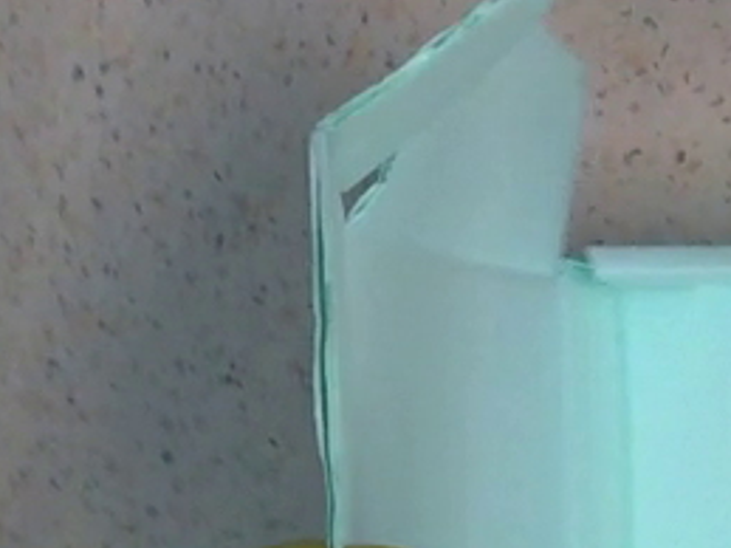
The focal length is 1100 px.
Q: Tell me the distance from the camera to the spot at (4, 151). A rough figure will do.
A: 317 millimeters
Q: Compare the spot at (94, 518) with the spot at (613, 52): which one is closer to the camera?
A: the spot at (613, 52)
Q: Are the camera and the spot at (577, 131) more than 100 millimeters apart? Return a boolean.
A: true
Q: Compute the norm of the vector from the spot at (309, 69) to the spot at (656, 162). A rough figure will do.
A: 91 millimeters
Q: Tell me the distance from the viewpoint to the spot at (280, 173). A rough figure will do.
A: 286 millimeters
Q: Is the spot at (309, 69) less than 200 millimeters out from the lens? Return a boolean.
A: false
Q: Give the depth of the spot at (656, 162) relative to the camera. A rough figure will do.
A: 254 millimeters
